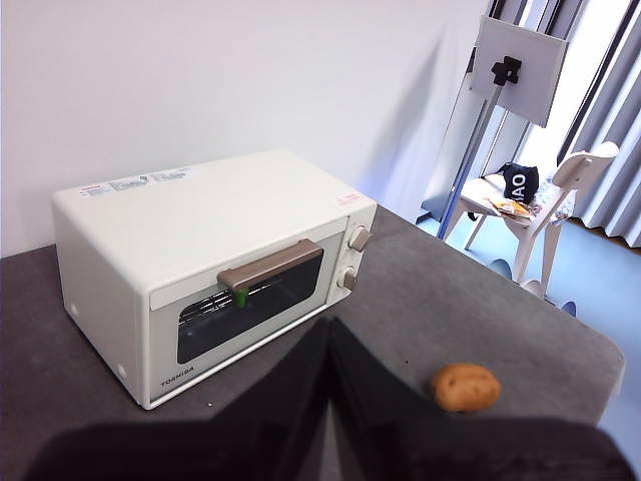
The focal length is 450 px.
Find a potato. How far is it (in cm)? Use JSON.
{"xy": [466, 386], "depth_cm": 59.9}
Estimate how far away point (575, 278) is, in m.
2.53
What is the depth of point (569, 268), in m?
2.60
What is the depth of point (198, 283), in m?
0.46
